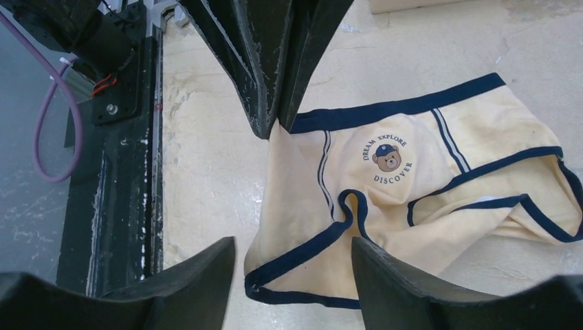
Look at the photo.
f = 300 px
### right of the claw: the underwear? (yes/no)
yes

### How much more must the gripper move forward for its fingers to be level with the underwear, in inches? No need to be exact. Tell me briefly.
About 4 inches along the axis.

